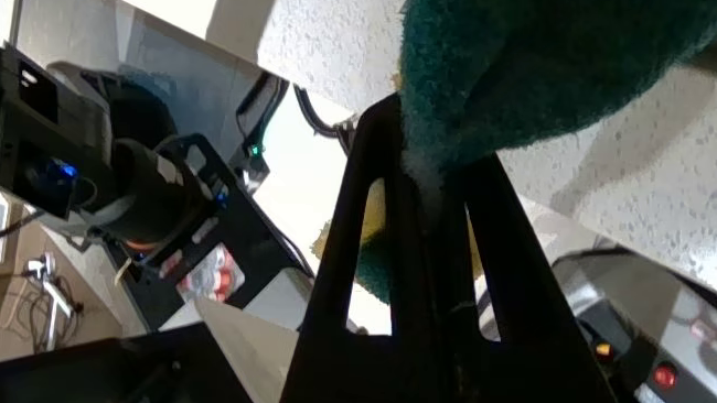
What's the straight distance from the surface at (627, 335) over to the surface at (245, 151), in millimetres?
roughly 1210 mm
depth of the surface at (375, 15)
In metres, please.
The depth is 0.498 m.
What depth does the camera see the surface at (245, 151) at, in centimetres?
The surface at (245, 151) sits about 194.5 cm away.
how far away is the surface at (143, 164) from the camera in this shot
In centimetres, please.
Maybe 62.6 cm.
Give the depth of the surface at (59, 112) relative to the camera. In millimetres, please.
547 mm or so.
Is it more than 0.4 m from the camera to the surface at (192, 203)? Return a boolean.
true
